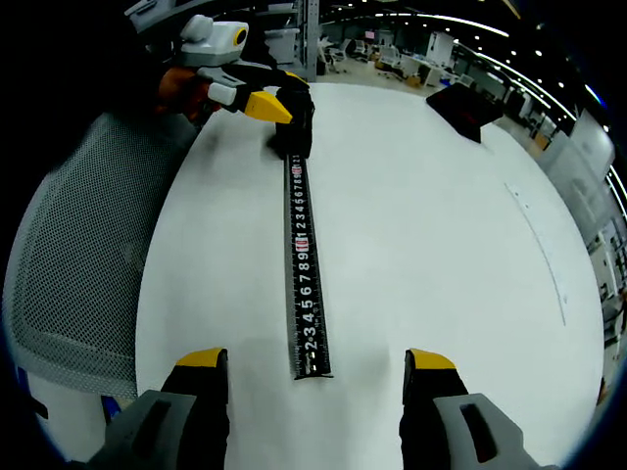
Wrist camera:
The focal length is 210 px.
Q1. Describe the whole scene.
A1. A black tape measure with white markings is pulled out across a white table, with a device with yellow tips at its far end. Two dark gripper fingers with yellow tips reach in from the bottom edge, and a grey mesh chair is on the left. Behind the table is an office with chairs, desks and bright strip lights on a dark ceiling.

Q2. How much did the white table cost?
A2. The photo doesn't show what the table cost, so I can't tell.

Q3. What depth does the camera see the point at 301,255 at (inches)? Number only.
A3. 6.7

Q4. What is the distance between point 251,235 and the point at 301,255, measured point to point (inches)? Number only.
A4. 2.1

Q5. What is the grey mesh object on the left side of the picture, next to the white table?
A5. The mesh part of a chair

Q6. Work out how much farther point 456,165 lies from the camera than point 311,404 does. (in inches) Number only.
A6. 5.5

